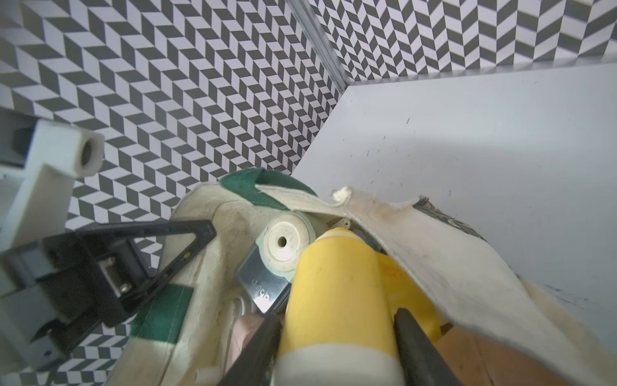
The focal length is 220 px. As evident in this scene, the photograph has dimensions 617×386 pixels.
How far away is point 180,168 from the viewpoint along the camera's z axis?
468mm

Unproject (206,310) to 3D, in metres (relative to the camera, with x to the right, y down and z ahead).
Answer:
(-0.086, 0.084, 0.172)

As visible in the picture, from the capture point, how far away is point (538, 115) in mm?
293

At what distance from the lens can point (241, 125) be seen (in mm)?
523

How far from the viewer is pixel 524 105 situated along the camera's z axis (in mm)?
310

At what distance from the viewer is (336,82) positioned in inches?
24.36

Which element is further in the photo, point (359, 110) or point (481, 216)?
point (359, 110)

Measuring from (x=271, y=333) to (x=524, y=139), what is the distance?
38.0 cm

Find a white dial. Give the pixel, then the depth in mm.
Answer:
[283, 246], 176 mm

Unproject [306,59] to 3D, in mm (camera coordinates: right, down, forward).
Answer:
(-20, -340, 570)

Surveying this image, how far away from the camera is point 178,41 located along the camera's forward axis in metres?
0.41

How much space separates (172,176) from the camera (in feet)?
1.52

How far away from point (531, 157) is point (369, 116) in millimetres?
281

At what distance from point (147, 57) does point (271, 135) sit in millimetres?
275

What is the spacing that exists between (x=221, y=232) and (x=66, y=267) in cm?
9.2

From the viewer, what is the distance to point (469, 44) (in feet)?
1.22

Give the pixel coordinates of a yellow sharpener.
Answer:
(333, 283)

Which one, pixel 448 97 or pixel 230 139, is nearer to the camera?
pixel 448 97

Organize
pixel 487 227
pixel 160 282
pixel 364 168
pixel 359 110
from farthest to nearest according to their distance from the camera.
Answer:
pixel 359 110 → pixel 364 168 → pixel 487 227 → pixel 160 282
